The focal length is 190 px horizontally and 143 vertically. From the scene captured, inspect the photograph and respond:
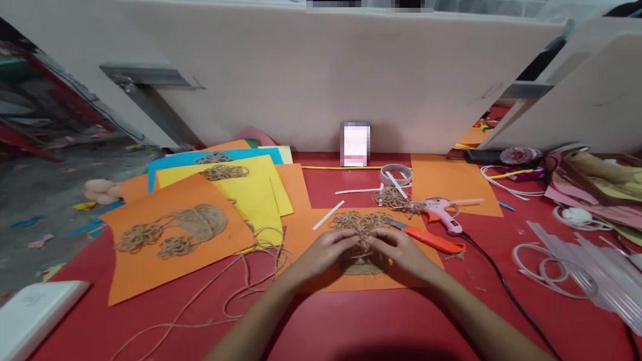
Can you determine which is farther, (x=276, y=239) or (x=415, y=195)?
(x=415, y=195)

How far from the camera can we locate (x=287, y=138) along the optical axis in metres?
0.606

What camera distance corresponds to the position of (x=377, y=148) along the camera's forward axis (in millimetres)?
624

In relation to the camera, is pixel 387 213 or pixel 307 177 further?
pixel 307 177

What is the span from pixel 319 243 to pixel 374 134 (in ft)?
1.496

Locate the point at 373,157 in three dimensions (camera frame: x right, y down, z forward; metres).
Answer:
(0.179, -0.100, 0.617)

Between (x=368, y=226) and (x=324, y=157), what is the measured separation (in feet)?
1.151

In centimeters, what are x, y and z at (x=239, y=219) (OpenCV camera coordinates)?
(-16.0, 10.4, 41.1)

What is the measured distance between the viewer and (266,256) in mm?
354

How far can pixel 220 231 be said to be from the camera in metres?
0.401

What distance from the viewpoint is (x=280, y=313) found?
25.0cm

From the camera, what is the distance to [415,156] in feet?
1.958

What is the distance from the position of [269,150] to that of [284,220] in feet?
0.874

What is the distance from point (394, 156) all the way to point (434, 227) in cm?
33.8

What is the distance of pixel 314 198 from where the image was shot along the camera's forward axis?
18.38 inches

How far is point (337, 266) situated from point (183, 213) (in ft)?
1.091

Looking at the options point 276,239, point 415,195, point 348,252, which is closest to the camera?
point 348,252

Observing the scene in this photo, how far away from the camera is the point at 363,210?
42.2cm

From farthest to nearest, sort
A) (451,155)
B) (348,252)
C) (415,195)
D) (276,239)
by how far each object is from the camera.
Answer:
(451,155) → (415,195) → (276,239) → (348,252)

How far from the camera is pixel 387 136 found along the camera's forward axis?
0.562 m

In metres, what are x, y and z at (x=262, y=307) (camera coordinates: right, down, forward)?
(-0.069, 0.202, 0.233)

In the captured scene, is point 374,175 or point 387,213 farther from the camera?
point 374,175

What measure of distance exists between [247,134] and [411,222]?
1.761 ft
